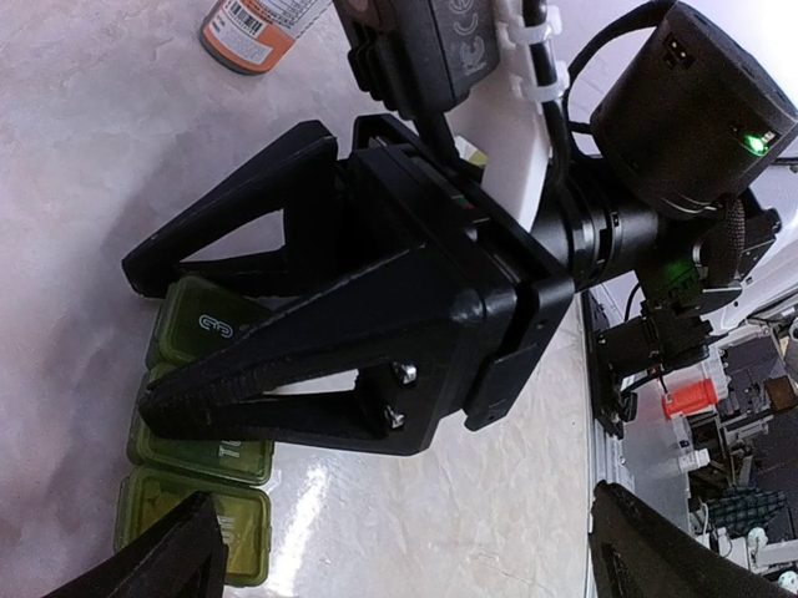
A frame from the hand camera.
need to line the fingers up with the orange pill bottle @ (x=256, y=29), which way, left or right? left
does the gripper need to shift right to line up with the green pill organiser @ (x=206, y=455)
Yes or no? no
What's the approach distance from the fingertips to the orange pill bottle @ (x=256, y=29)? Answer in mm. 170 millimeters
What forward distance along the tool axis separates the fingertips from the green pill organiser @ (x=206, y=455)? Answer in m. 0.014 meters
